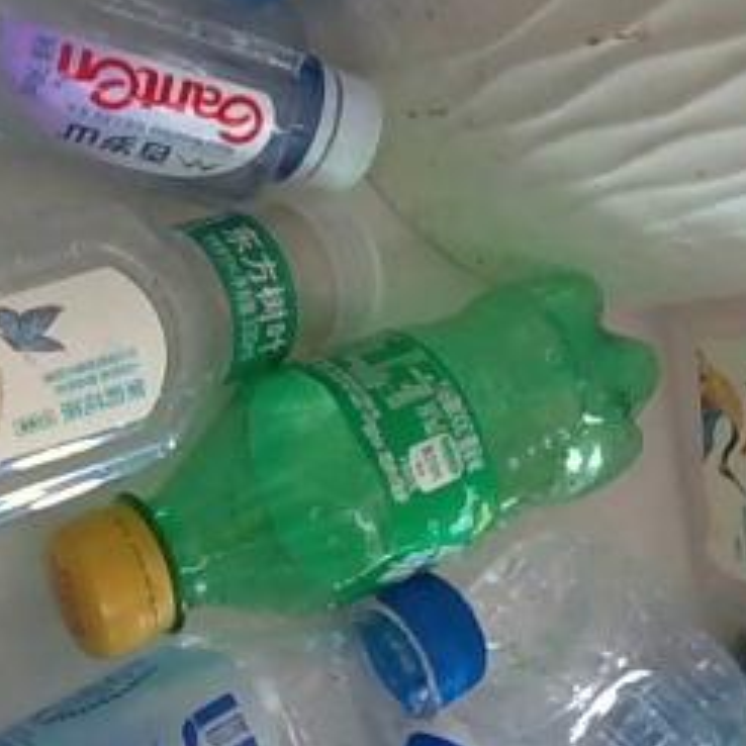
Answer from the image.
Input: Report the depth value at the green bottle at (389, 447). Answer in a sentence.
Output: The depth is 26.8 cm.
Input: Before I do anything, I need to know how wide the green bottle at (389, 447) is. Tell me briefly.
Output: Around 5.3 cm across.
